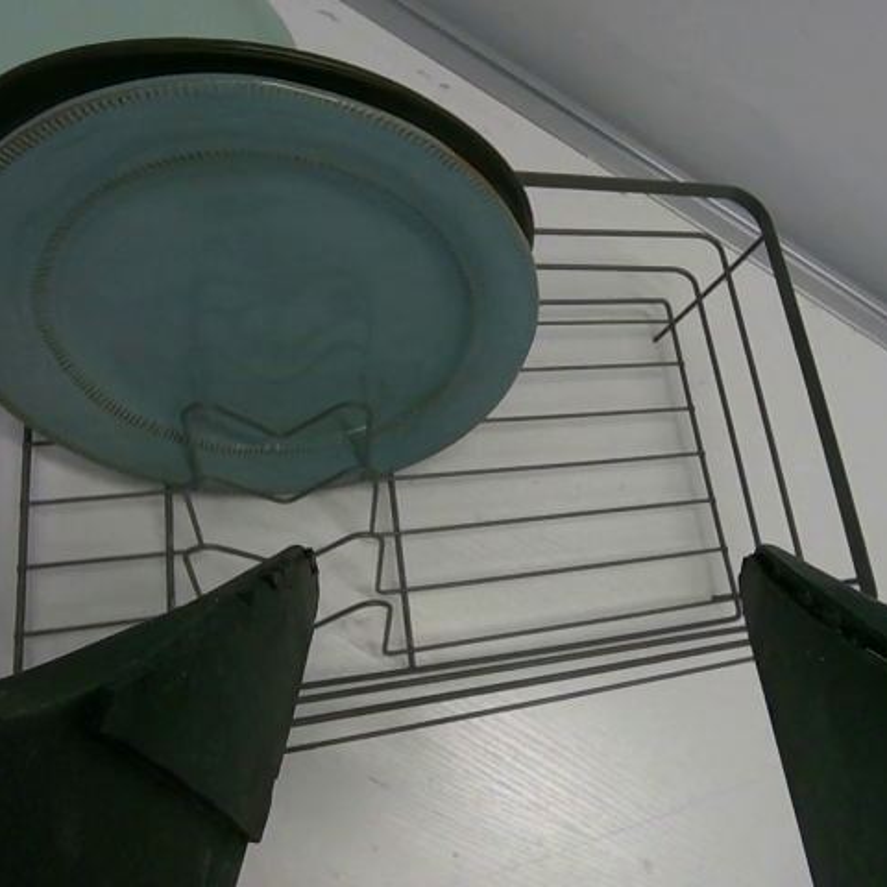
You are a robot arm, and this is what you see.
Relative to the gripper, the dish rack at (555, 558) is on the right.
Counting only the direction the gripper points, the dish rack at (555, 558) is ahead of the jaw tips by 5.9 in.
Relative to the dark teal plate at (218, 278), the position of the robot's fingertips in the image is lower.
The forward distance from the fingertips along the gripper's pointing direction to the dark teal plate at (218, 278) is 5.8 in.
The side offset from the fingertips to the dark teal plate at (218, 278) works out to 4.6 in to the left.
